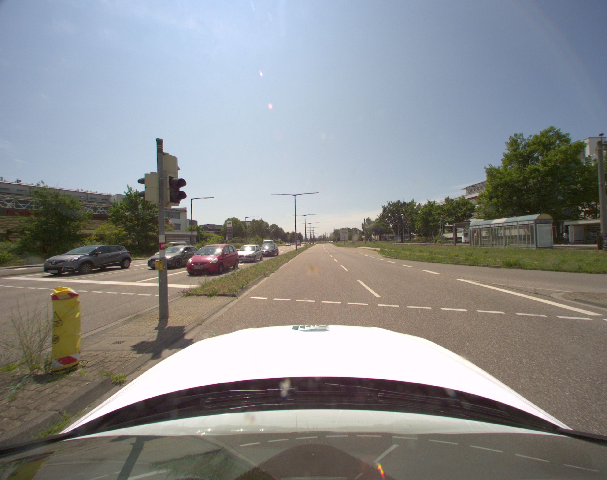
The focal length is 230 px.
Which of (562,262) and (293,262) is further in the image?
(293,262)

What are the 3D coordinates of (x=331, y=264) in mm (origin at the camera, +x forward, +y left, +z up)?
(15542, -1602, -1747)

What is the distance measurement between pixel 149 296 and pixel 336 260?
13835 millimetres

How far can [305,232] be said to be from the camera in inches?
2421

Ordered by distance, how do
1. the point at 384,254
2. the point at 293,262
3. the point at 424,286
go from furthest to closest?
the point at 384,254
the point at 293,262
the point at 424,286

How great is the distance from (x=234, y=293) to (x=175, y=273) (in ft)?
23.5

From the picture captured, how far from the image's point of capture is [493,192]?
110ft

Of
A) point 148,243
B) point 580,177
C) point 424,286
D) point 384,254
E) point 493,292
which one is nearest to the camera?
point 148,243

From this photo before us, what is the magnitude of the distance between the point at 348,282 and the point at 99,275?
12724mm

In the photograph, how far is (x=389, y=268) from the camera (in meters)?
12.9

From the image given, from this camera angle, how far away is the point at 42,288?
8.45m

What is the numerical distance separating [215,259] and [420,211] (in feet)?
207

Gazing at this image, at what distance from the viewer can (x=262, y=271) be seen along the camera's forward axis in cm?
1092

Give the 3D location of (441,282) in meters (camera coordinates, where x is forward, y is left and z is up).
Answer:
(8.24, -4.85, -1.58)

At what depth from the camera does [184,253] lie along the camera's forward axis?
52.2 ft

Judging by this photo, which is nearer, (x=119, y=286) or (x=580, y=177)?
(x=119, y=286)

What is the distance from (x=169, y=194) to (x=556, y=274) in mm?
14313

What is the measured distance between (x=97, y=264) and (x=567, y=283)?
70.1ft

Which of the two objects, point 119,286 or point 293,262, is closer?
point 119,286

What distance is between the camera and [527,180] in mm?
29567

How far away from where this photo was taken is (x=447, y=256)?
1629cm

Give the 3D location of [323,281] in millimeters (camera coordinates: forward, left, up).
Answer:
(8761, -625, -1621)

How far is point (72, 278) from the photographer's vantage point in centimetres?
1085
